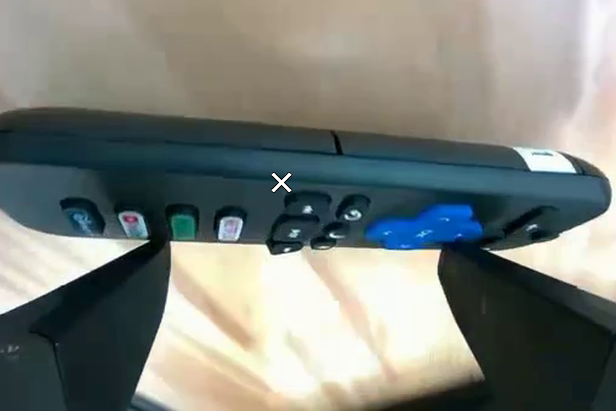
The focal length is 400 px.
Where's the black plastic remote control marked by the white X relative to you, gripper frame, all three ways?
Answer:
left 1.0 cm; up 3.3 cm; back 3.0 cm
